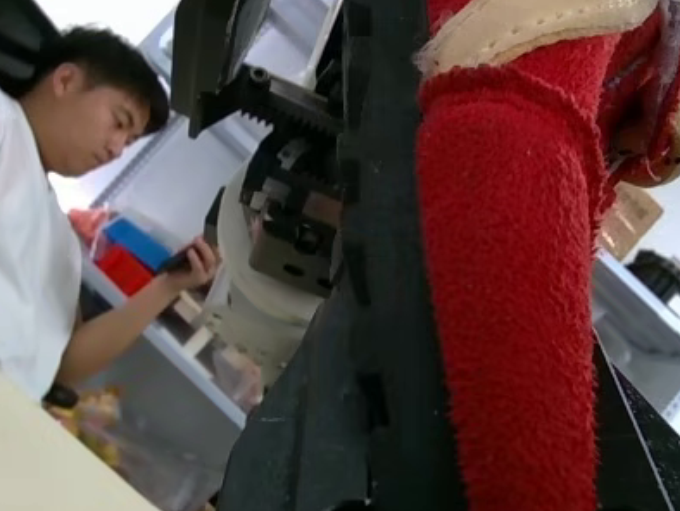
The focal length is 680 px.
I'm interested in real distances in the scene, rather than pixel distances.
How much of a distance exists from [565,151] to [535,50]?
12 millimetres

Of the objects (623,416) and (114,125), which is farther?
(114,125)

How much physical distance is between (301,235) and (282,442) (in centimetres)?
11.1

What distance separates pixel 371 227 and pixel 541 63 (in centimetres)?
2.3

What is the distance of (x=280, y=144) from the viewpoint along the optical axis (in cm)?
17.4

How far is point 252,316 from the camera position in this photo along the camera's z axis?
20.9cm

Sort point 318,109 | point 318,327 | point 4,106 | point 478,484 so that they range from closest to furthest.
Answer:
1. point 478,484
2. point 318,327
3. point 318,109
4. point 4,106

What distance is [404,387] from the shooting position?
0.204ft

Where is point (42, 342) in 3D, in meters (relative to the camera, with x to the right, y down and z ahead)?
(-0.442, 0.130, 1.033)

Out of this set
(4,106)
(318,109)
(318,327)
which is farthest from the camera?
(4,106)

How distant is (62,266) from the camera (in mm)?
1098

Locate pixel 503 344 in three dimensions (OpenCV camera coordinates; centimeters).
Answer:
(1.4, 0.7, 5.6)

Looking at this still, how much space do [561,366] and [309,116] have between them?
0.408 feet

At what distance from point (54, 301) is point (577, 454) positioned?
3.677 ft

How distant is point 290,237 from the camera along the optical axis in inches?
6.96

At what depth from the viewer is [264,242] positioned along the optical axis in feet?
0.590

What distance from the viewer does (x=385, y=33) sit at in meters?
0.078

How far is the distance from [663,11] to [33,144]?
1.116 m

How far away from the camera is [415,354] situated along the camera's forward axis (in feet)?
0.207

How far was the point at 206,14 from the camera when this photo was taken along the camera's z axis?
5.70 inches

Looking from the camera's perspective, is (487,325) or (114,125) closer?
(487,325)

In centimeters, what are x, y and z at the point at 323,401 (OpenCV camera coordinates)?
(-0.1, 1.4, 6.7)

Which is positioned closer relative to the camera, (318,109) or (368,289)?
(368,289)
